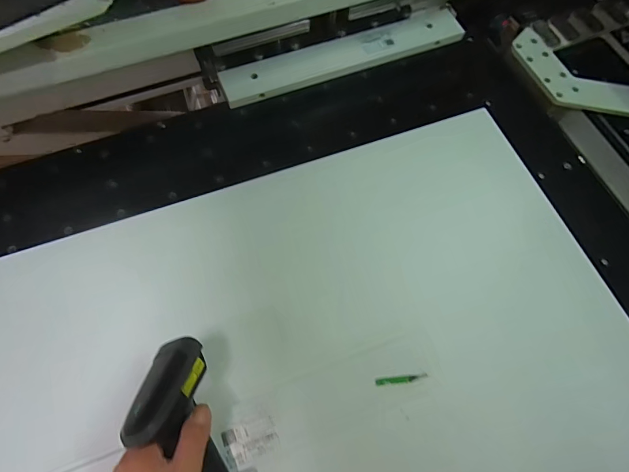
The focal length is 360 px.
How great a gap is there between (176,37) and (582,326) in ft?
2.114

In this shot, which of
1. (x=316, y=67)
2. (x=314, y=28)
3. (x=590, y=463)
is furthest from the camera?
(x=314, y=28)

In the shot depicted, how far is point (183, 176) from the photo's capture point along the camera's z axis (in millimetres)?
513

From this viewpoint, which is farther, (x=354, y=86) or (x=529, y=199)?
(x=354, y=86)

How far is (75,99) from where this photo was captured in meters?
0.736

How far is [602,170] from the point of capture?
25.03 inches

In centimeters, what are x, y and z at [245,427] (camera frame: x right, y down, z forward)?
(-7.2, 19.9, 37.7)

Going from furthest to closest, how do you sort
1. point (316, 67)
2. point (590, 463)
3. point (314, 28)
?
point (314, 28)
point (316, 67)
point (590, 463)

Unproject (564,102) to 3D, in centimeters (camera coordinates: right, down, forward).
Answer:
(40.0, -21.4, 60.0)

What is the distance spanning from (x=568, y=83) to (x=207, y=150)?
59.1 centimetres

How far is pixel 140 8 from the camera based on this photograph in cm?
44.1

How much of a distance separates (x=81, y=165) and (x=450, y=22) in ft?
2.104

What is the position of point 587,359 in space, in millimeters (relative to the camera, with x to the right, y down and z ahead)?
(352, 160, 486)

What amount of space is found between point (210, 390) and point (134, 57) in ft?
1.336

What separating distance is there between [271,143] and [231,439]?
0.386 metres

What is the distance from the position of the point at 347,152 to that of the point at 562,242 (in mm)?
318

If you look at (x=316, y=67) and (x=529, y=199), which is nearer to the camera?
(x=529, y=199)

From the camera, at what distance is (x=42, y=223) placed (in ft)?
1.553

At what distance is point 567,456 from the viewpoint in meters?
0.472

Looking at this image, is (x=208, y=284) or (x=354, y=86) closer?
(x=208, y=284)

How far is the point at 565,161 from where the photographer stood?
57.1 cm

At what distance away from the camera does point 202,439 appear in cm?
31.7

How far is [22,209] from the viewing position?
1.563 ft
